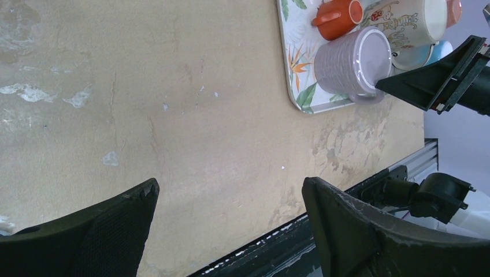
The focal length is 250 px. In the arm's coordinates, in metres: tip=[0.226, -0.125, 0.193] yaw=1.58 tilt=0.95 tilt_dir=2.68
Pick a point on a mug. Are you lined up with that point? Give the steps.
Mug: at (352, 60)
Where the gripper would land if it went straight down: (160, 158)
Error right in the image ≈ 0.258 m
Error up in the image ≈ 0.142 m
Image right, in the arm's axes = (cos(yaw), sin(yaw)) = (cos(1.58), sin(1.58)) = (-0.009, 1.000)
Image up, in the arm's axes = (-sin(yaw), cos(yaw)) = (-1.000, -0.009)
Move = error right × image right + error up × image up = 0.258 × (-0.009, 1.000) + 0.142 × (-1.000, -0.009) = (-0.144, 0.257) m
Goal = tip + move = (0.226, -0.125) + (-0.144, 0.257) = (0.082, 0.132) m
Distance to move = √((-0.144)² + 0.257²) = 0.295 m
Lined up (within 0.02 m)? 0.295 ≥ 0.02, so no
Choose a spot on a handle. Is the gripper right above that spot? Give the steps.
Handle: at (332, 15)
Where the gripper would land if it went straight down: (160, 158)
Error right in the image ≈ 0.253 m
Error up in the image ≈ 0.220 m
Image right, in the arm's axes = (cos(yaw), sin(yaw)) = (cos(1.58), sin(1.58)) = (-0.009, 1.000)
Image up, in the arm's axes = (-sin(yaw), cos(yaw)) = (-1.000, -0.009)
Move = error right × image right + error up × image up = 0.253 × (-0.009, 1.000) + 0.220 × (-1.000, -0.009) = (-0.222, 0.251) m
Goal = tip + move = (0.226, -0.125) + (-0.222, 0.251) = (0.004, 0.126) m
Distance to move = √((-0.222)² + 0.251²) = 0.335 m
Lined up (within 0.02 m)? 0.335 ≥ 0.02, so no
